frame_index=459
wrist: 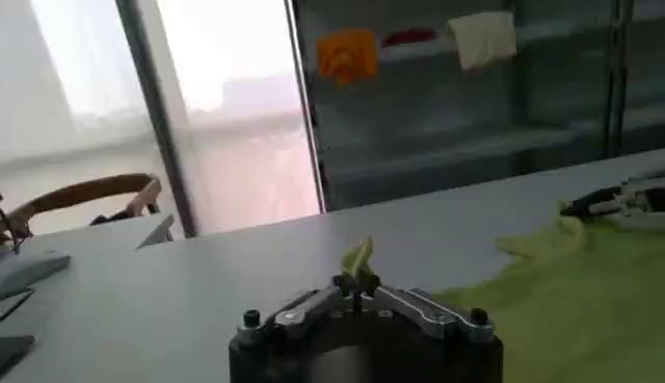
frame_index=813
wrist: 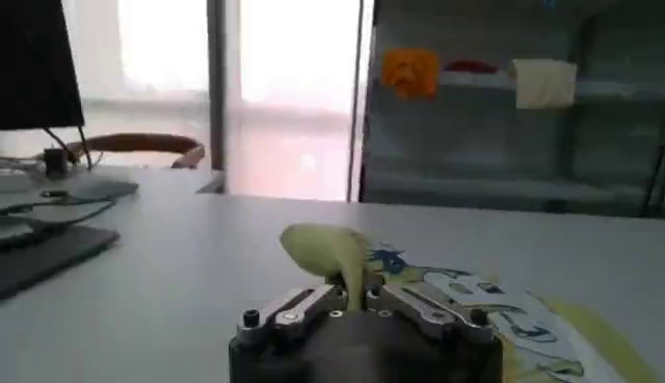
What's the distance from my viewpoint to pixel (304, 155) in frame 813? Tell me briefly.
Roughly 5.7 feet.
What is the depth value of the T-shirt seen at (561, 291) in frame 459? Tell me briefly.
Somewhere near 1.0 feet.
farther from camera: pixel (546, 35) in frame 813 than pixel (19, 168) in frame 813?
Yes.
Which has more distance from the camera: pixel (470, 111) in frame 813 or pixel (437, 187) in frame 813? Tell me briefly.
Pixel (470, 111) in frame 813 is further away.
